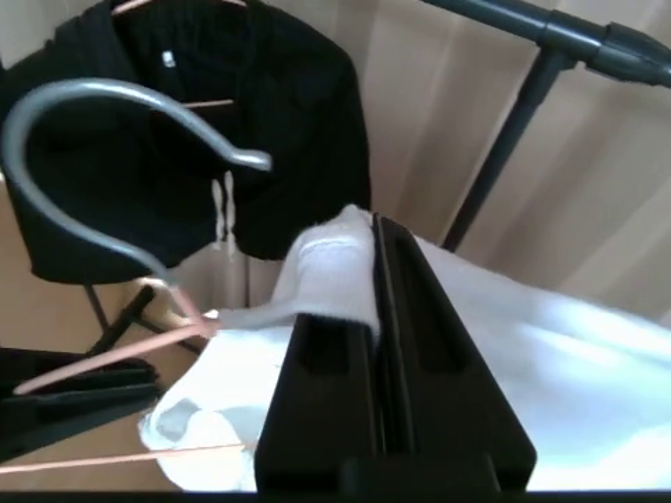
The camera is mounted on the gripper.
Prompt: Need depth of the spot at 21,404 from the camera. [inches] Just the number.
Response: 8.6

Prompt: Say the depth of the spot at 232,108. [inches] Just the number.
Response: 22.6

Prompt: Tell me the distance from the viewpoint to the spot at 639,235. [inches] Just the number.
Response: 27.7

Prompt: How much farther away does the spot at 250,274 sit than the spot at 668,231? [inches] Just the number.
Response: 20.1

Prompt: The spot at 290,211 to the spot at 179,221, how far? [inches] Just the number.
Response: 7.1

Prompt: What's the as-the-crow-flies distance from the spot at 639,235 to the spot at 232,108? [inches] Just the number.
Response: 24.8

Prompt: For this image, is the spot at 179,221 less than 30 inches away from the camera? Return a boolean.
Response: true

